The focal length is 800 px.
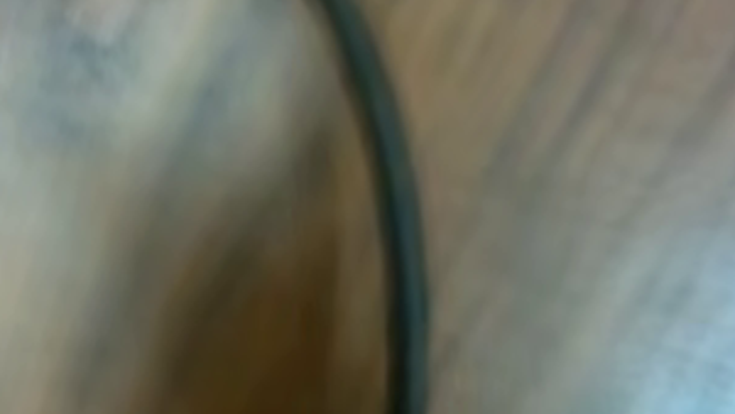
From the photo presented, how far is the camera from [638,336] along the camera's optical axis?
0.088m

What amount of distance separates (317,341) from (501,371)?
0.81 inches

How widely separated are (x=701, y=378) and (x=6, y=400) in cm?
8.0

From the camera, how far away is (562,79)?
84 millimetres

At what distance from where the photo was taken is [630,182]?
0.282ft

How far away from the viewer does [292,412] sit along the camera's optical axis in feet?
0.296

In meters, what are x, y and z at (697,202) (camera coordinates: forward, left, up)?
(0.086, -0.034, 0.000)

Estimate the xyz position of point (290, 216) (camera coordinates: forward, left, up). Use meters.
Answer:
(0.087, 0.009, -0.001)

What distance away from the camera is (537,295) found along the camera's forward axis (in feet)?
0.288

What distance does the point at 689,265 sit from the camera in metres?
0.087

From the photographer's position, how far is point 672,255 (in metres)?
0.087

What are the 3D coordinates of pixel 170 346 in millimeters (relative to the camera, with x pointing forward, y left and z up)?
(89, 23, -16)

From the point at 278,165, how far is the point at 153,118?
1.4 cm

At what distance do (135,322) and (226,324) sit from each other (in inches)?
0.42

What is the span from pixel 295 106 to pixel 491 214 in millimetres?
24

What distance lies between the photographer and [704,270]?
0.087 meters

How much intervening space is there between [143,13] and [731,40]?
0.059m

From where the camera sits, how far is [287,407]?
3.54 inches
